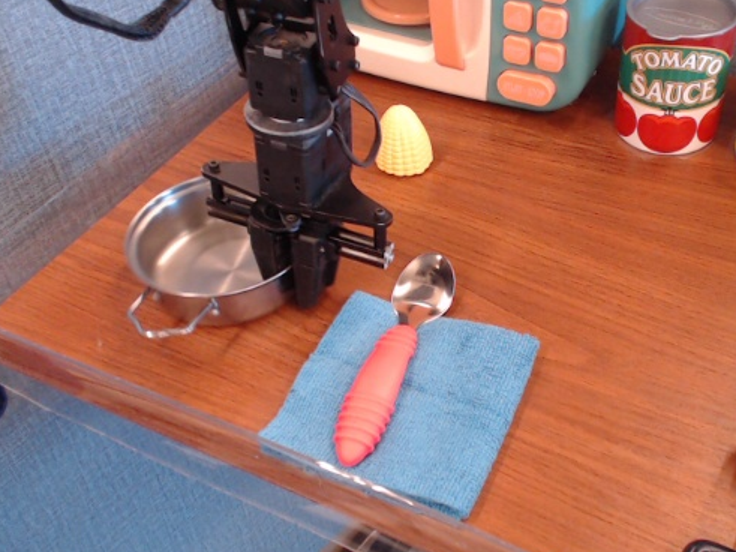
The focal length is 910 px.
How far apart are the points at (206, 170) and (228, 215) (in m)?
0.03
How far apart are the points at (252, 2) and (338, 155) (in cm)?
10.0
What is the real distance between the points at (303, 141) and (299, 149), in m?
0.005
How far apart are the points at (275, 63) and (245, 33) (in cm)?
2.3
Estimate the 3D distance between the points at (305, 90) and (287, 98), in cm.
1.0
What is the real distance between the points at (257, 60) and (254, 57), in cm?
0.2
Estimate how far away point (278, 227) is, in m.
0.46
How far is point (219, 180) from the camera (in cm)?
45.4
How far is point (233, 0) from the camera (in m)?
0.39
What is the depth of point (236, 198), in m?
0.47
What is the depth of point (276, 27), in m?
0.40
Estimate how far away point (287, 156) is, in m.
0.42
